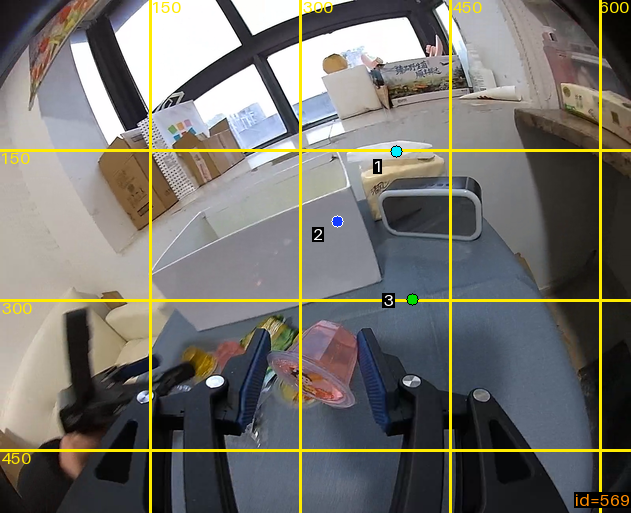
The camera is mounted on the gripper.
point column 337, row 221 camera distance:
225 millimeters
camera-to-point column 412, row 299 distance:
231 millimeters
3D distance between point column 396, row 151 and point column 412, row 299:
211 millimeters
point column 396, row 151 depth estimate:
298 millimeters
